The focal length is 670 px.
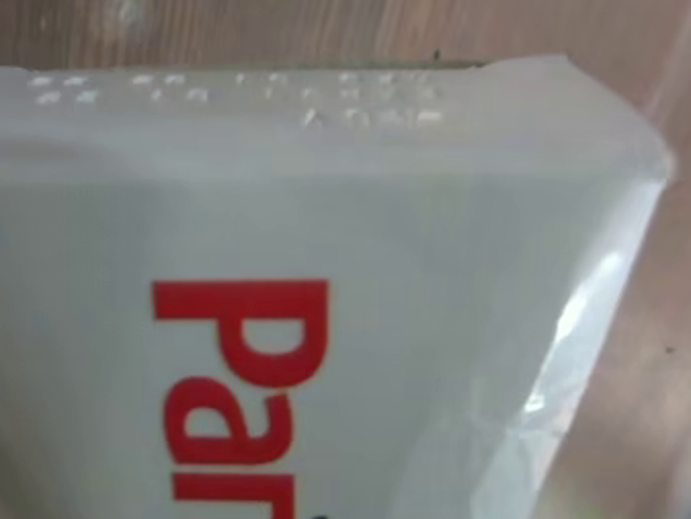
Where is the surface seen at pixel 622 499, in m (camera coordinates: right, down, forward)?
(0.112, 0.098, 0.279)

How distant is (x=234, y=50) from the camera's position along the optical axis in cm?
13.6

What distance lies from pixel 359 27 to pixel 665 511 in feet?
0.843

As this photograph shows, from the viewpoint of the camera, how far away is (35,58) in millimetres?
120

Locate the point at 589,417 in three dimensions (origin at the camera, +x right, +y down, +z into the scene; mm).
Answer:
(85, 56, 243)

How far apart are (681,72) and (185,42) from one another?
134 mm

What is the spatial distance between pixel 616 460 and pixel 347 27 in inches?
7.95

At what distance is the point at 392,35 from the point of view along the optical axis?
0.149m

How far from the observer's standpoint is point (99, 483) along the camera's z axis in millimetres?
49

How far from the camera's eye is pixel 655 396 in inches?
9.96

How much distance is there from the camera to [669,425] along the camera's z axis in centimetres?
26.6

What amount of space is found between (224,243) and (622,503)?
0.285 metres

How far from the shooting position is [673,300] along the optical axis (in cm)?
23.2

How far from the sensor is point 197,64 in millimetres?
133

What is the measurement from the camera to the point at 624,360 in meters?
0.236

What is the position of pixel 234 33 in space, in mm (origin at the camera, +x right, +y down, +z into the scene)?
(-23, -45, 134)

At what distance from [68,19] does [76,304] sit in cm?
9.7
